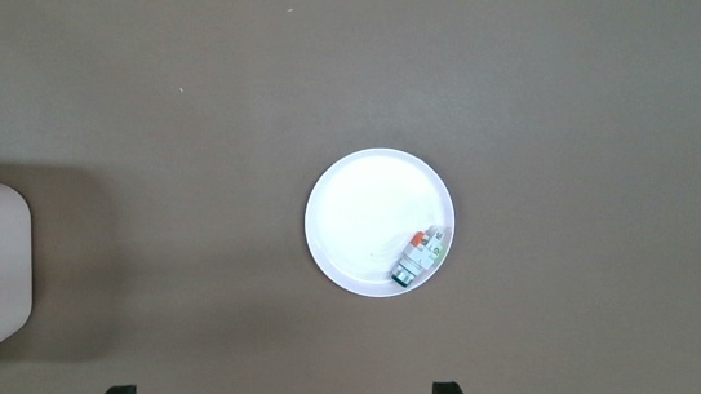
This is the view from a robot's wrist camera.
<question>width check, the white plate seen at (376, 197) vs 46 cm: is it wider
Return a boolean.</question>
<answer>False</answer>
<question>For this image, determine the depth of the white plate seen at (376, 197).</question>
<answer>62.8 cm</answer>
